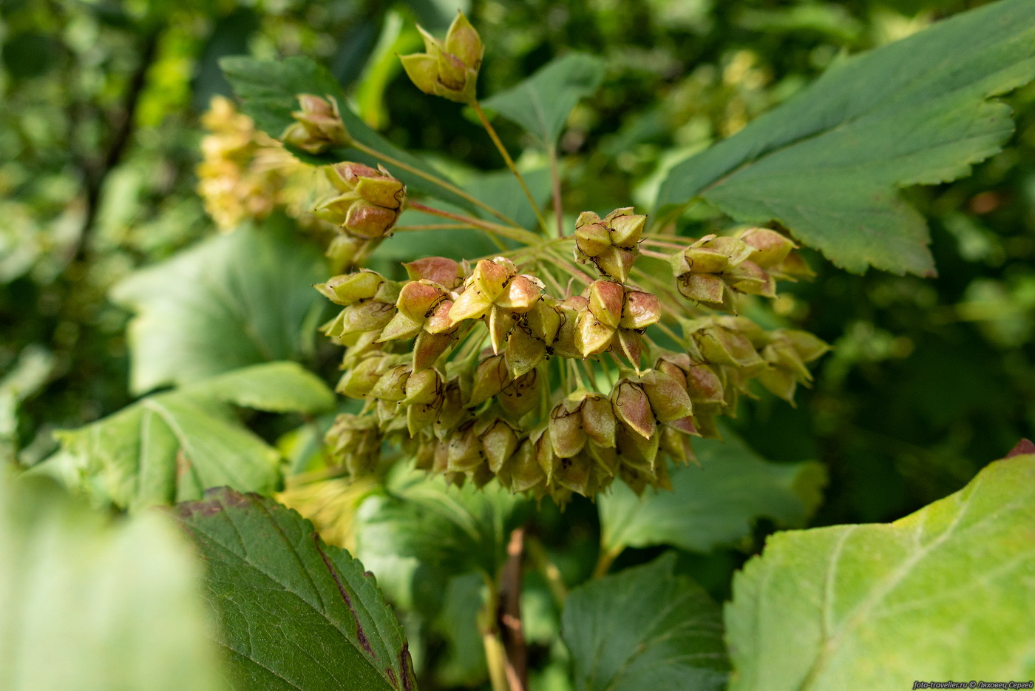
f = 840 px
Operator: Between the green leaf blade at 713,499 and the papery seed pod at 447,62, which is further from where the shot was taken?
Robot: The green leaf blade
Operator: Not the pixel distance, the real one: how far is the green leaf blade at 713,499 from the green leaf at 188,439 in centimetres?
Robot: 7.3 centimeters
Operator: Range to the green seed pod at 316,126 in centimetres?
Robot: 9.9 centimeters
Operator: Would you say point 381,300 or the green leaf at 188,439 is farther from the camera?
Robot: The green leaf at 188,439
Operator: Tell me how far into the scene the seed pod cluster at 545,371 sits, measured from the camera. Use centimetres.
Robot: 8.8 centimeters
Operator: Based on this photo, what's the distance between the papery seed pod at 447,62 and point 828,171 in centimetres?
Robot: 4.8 centimeters
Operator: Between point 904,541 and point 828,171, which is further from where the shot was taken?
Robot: Point 828,171
